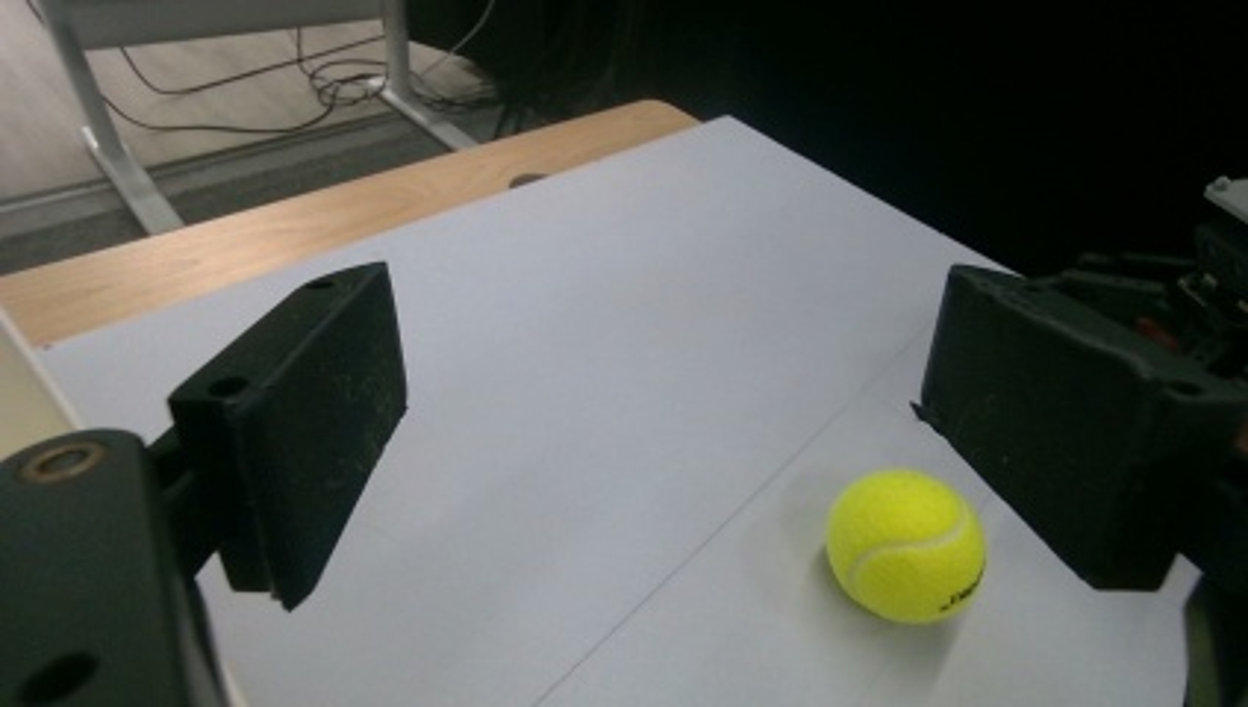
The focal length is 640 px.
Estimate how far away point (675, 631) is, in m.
0.277
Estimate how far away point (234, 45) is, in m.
2.065
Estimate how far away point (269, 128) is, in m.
1.761
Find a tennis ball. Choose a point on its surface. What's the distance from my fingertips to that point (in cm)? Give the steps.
Where the fingertips would meet: pixel (651, 326), depth: about 10.8 cm
Tennis ball: pixel (908, 552), depth: about 26.4 cm
Forward = object depth - fingertip depth = 26.4 - 10.8 = 15.6 cm
Right of the fingertips: about 11.3 cm
Down from the fingertips: about 8.7 cm
Distance = sqrt(forward^2 + right^2 + down^2) = sqrt(15.6^2 + 11.3^2 + 8.7^2) = 21.1 cm
